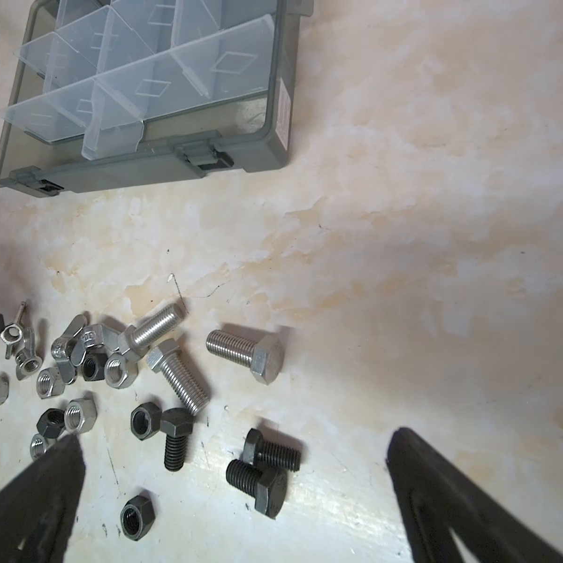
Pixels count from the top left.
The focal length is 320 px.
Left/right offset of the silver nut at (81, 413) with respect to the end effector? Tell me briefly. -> Around 12.4 cm left.
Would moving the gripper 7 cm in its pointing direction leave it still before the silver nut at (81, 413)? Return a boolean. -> true
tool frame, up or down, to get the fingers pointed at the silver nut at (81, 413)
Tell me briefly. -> The gripper should go down.
